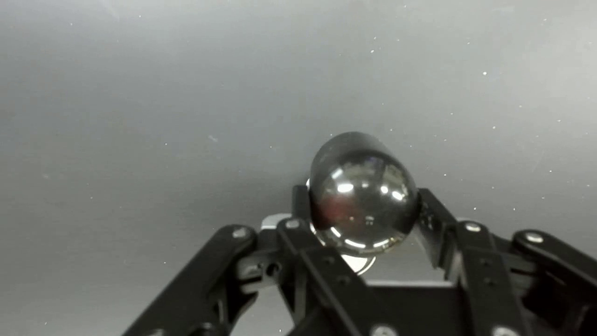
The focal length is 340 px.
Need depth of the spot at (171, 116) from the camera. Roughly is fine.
0.37 m
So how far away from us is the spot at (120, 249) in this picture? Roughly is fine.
0.41 m
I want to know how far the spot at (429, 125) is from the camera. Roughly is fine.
0.37 m
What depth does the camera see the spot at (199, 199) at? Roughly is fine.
0.39 m
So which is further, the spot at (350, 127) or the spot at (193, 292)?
The spot at (350, 127)
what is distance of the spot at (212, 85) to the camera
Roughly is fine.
0.36 m
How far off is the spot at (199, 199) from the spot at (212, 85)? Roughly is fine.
0.13 m
